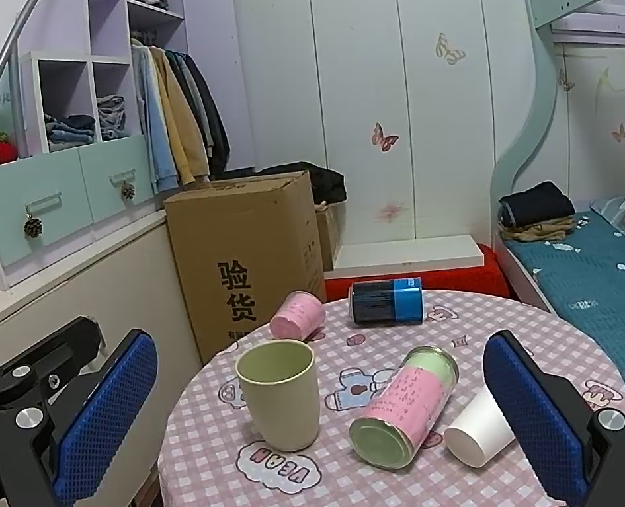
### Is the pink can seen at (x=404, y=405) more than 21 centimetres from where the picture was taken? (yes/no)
yes

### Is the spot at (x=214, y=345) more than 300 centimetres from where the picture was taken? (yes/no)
no

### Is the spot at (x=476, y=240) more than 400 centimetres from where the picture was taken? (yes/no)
no

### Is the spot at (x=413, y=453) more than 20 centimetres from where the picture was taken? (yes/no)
yes

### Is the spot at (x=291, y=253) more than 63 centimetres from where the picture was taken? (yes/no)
yes

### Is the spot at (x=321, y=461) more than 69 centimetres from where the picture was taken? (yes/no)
no

